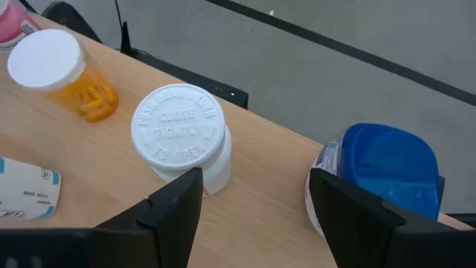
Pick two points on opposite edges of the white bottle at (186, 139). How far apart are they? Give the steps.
Actual size ≈ 4.2 cm
Opposite edges: (153, 169), (221, 109)
Size in pixels = √((221 − 153)² + (169 − 109)²) = 91 px
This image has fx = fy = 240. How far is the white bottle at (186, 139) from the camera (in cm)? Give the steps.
Depth = focal length × actual size / size in pixels = 240 × 4.2 / 91 = 11.1 cm
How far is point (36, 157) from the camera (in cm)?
20.1
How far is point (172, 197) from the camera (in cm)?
7.5
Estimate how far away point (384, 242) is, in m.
0.061
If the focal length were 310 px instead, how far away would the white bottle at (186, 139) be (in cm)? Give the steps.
Depth = focal length × actual size / size in pixels = 310 × 4.2 / 91 = 14.3 cm
